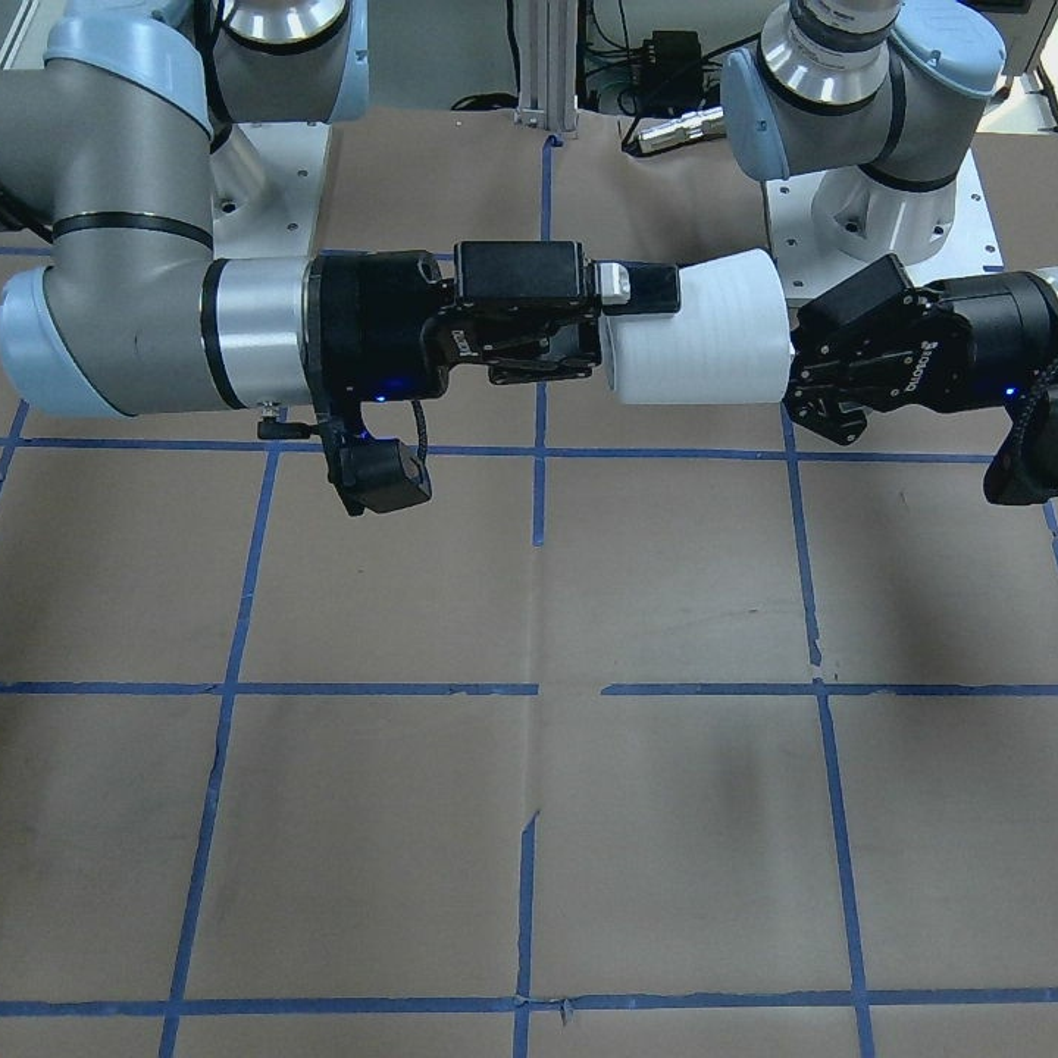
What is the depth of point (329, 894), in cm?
76.5
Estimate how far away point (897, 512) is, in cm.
95.3
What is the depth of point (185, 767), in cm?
80.5
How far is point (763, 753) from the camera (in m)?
0.83
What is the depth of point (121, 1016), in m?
0.72
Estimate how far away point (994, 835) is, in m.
0.81
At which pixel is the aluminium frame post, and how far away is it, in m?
(545, 30), 1.090 m
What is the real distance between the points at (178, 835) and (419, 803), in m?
0.18
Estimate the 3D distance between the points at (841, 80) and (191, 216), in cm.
58.7
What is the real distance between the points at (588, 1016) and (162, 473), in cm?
60.1
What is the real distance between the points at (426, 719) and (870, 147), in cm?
65.8
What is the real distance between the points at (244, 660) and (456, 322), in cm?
47.6
